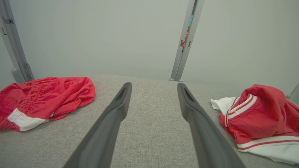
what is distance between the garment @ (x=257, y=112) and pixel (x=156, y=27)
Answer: about 22.7 in
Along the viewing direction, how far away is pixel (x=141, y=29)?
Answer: about 25.2 in
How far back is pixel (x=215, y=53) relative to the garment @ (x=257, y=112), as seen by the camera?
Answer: about 18.8 in
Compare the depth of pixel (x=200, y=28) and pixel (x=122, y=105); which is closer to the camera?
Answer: pixel (x=122, y=105)
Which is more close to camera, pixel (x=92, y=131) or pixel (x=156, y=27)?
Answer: pixel (x=92, y=131)
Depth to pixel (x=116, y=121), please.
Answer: about 2.8 in
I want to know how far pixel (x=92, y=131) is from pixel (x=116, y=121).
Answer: about 0.6 in
